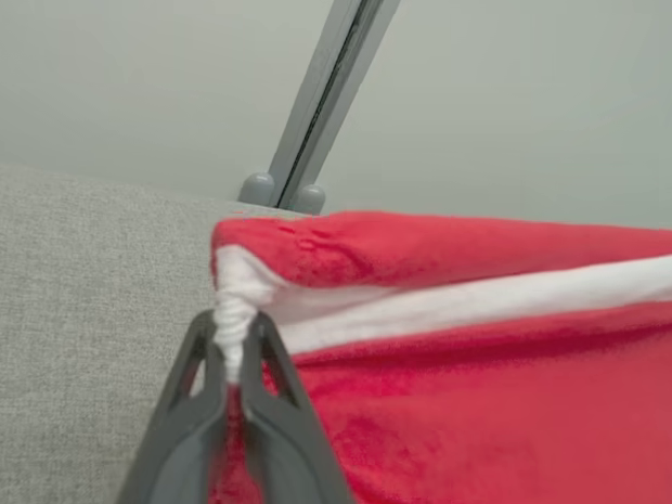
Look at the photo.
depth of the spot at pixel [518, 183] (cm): 80.9
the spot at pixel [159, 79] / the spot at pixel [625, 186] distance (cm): 69.1
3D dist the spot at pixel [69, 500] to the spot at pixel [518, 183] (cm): 76.8
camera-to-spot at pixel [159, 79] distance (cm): 57.1
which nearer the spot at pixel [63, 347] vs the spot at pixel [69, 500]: spot at pixel [69, 500]
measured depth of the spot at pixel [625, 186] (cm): 87.1
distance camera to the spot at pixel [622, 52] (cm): 72.4
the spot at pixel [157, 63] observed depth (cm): 56.1
